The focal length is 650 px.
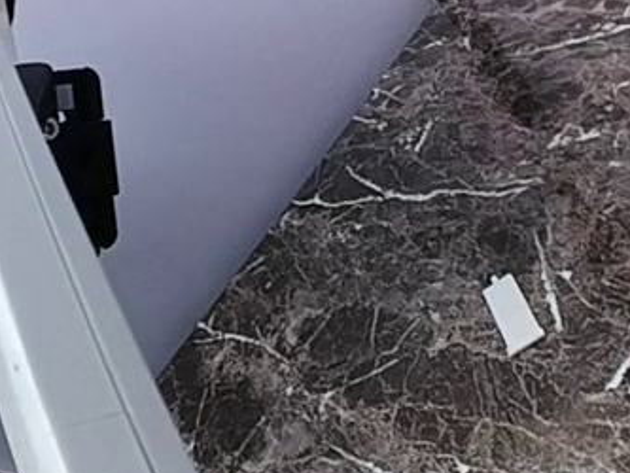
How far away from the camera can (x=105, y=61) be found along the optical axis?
0.596 m

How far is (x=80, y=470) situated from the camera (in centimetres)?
6.3

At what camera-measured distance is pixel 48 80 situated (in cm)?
17.5

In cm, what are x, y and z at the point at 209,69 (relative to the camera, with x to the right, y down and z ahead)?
(-10.6, -17.5, 65.5)

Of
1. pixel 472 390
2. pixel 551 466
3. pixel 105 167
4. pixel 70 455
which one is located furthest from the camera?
pixel 472 390

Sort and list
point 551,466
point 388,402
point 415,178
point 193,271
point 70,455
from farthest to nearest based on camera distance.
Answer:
point 193,271, point 415,178, point 388,402, point 551,466, point 70,455

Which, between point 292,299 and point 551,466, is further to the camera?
point 292,299

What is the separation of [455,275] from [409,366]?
0.076 metres

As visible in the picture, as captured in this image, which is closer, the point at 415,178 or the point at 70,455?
the point at 70,455

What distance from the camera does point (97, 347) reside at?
74 mm

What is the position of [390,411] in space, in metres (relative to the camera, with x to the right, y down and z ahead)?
(0.053, 0.116, 0.425)

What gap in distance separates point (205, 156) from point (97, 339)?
0.603 m

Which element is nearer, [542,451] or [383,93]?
[542,451]

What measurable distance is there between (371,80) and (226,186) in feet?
0.746

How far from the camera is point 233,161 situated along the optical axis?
2.235ft

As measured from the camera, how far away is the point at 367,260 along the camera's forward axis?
1.777ft

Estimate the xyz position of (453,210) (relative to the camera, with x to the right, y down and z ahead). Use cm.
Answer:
(11.1, -2.1, 51.2)

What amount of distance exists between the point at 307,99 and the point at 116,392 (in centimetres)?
66.9

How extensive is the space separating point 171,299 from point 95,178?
1.544 feet

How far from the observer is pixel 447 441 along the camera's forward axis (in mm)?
380

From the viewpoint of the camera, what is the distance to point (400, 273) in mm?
507

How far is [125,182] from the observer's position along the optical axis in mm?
626

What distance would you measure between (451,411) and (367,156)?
31.5cm
